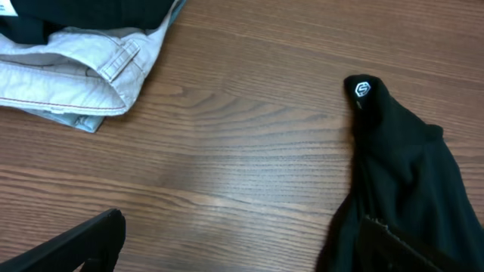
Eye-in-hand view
- Would shoving the black garment located at (407,193) leftward bring it closer to the middle of the picture?
- yes
- Rotate the picture 90 degrees clockwise: which edge, bottom or top, is the black cloth located at (46,15) now closer to?
- top
- Suppose two copies of the black garment located at (407,193) slid sideways at the same speed in opposite directions. Which way, left or right, is the one that exits the photo last going?
- left
